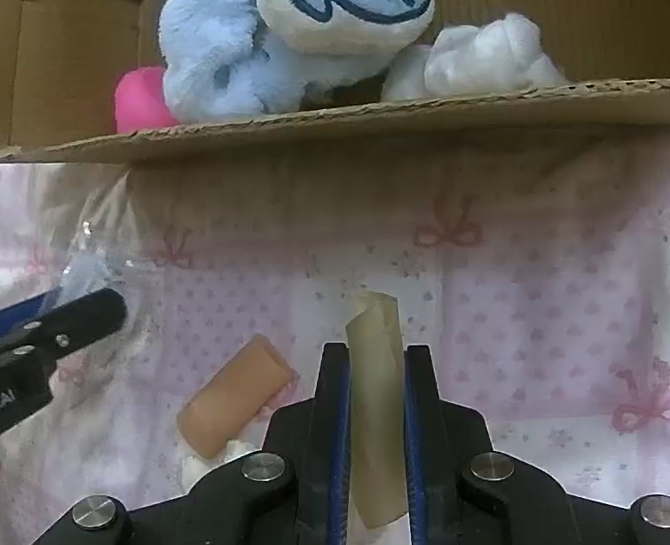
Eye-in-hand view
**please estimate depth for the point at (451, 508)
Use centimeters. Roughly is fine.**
7 centimetres.

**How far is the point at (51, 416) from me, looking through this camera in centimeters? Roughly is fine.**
26 centimetres.

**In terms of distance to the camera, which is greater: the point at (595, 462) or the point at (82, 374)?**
The point at (82, 374).

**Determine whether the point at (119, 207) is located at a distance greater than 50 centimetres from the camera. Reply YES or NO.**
NO.

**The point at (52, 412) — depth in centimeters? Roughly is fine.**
26 centimetres.

